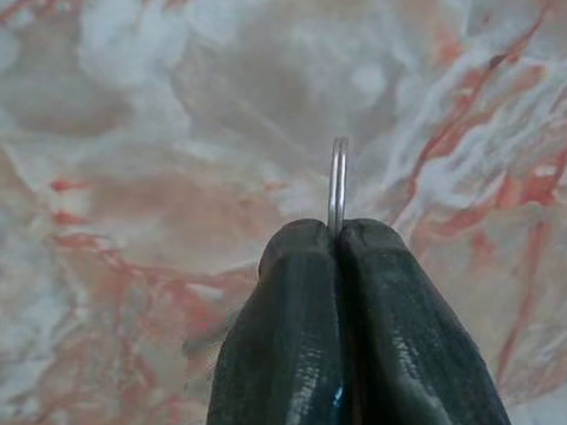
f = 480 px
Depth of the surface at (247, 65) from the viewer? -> It's about 0.270 m away.
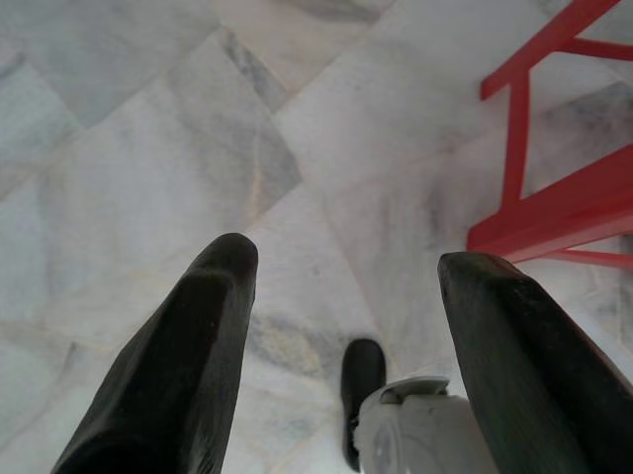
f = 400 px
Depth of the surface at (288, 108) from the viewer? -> It's about 0.704 m away.
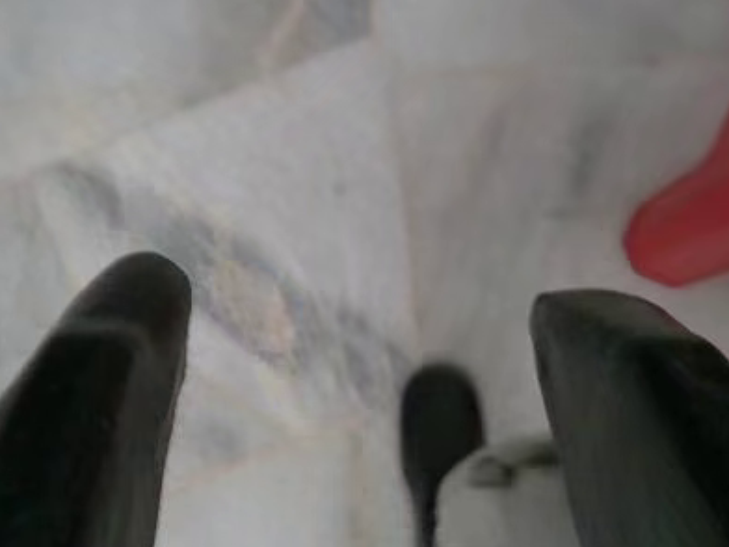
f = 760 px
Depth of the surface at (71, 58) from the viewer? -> It's about 0.714 m away.
